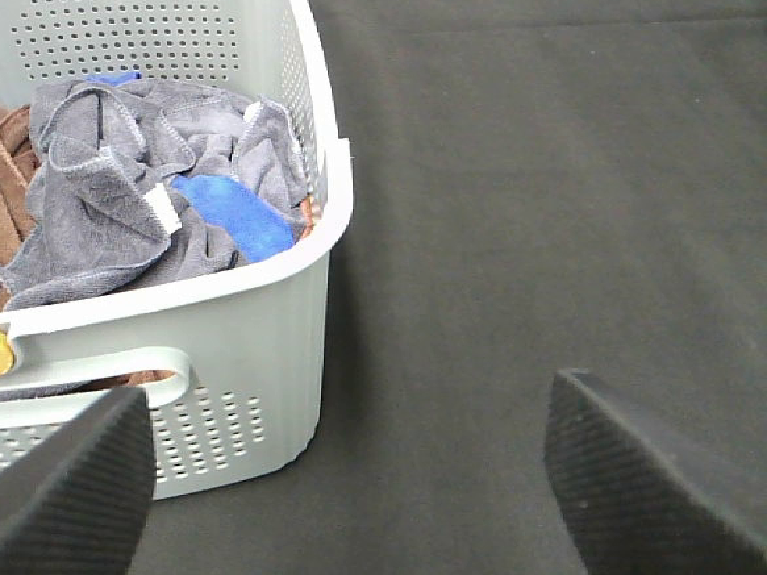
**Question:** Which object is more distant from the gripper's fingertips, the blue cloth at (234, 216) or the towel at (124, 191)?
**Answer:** blue cloth

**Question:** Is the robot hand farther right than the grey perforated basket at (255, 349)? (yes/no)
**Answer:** Yes.

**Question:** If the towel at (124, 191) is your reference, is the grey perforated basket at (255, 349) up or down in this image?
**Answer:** down

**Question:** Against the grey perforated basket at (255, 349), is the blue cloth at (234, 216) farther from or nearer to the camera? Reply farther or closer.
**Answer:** farther

